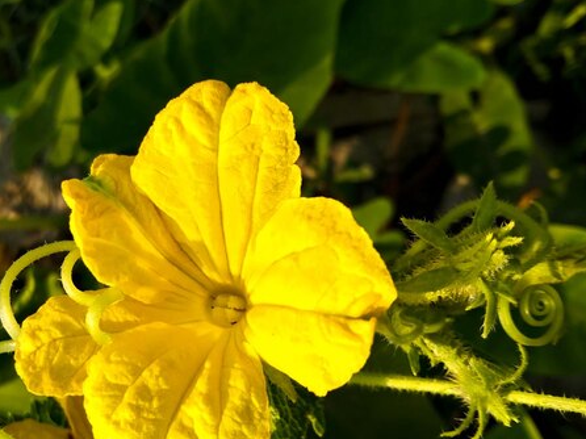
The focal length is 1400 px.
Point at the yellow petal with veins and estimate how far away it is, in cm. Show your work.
Location: (189, 172)
Edges: (181, 93), (213, 280)
Span in the image = √((213 − 181)² + (280 − 93)²) = 190 px
Physical span ≈ 2.3 cm
Depth = focal length × physical span ÷ span in the image = 1400 × 2.3 ÷ 190 = 16.9 cm
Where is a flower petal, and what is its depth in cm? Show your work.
Location: (218, 170)
Edges: (208, 275), (239, 86)
Span in the image = √((239 − 208)² + (275 − 86)²) = 192 px
Physical span ≈ 2.3 cm
Depth = focal length × physical span ÷ span in the image = 1400 × 2.3 ÷ 192 = 16.8 cm
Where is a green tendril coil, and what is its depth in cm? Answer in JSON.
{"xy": [534, 314], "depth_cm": 19.2}
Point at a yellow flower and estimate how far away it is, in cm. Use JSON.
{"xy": [205, 295], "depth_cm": 17.7}
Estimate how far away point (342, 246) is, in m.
0.155
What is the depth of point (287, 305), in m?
0.164
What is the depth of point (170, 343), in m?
0.169
